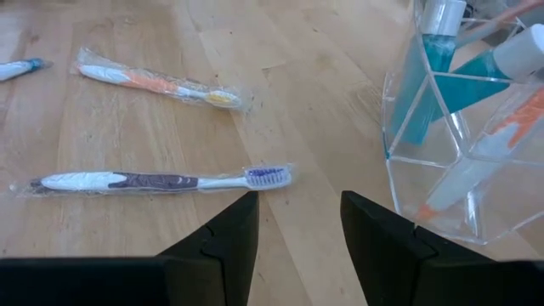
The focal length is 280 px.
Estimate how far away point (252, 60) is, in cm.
28.9
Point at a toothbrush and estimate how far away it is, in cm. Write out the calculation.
Position in the image: (261, 178)
Edge pixels: (30, 186), (291, 177)
Span in the image = √((291 - 30)² + (186 - 177)²) = 261 px
Real span ≈ 18.4 cm
Distance = focal length × real span / span in the image = 280 × 18.4 / 261 = 19.7 cm
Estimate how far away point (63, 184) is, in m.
0.189
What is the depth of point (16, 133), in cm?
22.6
